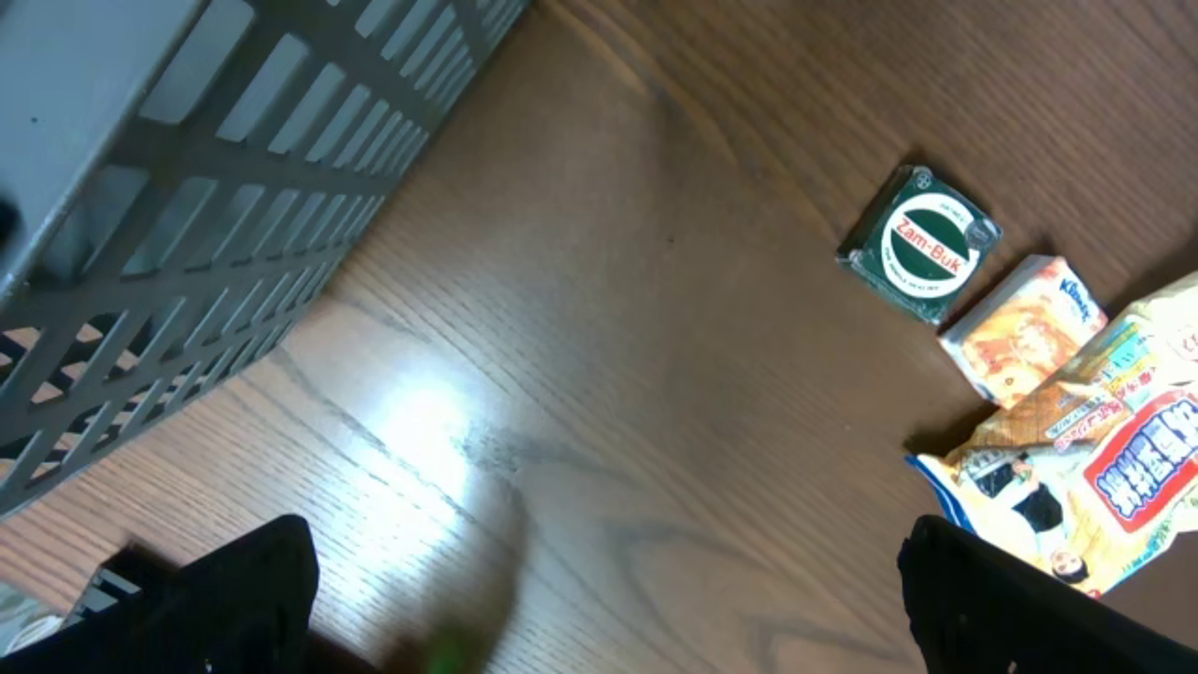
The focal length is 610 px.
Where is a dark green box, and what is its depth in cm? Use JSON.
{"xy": [918, 246], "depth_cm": 32.7}
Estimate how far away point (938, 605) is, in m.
0.083
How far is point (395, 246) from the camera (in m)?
0.338
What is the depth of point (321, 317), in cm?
34.2
